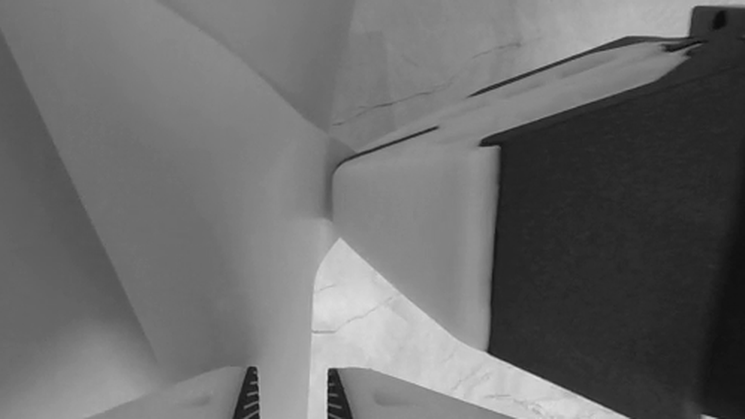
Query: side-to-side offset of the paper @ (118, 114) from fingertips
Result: Left by 3.0 centimeters
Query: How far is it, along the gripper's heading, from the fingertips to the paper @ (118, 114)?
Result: About 2.7 centimeters
